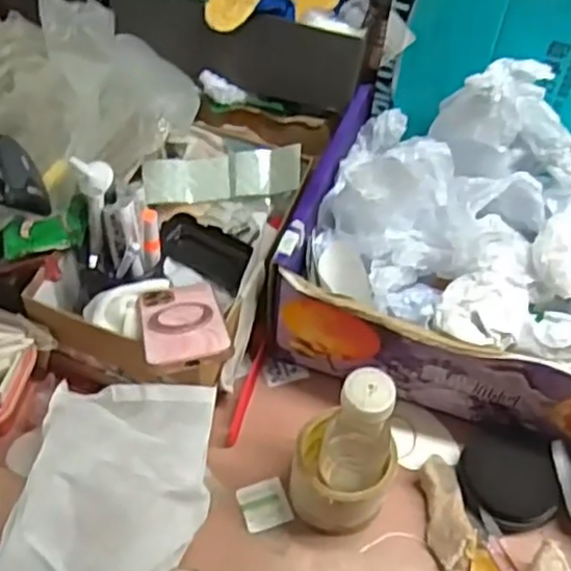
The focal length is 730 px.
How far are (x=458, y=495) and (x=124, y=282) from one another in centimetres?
37.1

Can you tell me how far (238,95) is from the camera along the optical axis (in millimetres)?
842

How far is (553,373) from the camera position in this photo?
0.621 m

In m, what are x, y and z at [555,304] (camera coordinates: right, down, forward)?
(0.261, 0.018, 0.704)

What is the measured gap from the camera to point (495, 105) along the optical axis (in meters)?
0.672

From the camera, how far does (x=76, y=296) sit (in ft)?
2.534

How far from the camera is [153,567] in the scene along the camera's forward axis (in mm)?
551

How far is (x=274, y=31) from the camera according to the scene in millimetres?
855

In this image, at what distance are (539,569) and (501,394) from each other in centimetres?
15.1

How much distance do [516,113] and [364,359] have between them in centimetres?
27.5

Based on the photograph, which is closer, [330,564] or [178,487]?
[178,487]

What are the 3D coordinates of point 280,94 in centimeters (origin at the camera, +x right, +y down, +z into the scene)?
(-0.6, -23.3, 88.4)

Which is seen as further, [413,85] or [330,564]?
[413,85]

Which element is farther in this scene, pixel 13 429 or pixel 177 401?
pixel 13 429

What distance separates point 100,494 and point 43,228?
0.277 meters

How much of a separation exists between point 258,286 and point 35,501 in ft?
0.909

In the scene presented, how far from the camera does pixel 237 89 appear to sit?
84.0cm

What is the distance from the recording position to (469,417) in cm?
71.5

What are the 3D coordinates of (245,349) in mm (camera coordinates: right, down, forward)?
(-40, 65, 731)

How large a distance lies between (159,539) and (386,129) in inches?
19.53

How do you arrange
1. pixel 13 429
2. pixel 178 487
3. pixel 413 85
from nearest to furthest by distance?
pixel 178 487
pixel 13 429
pixel 413 85

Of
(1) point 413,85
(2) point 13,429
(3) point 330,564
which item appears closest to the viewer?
(3) point 330,564

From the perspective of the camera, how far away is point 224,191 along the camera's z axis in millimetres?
830
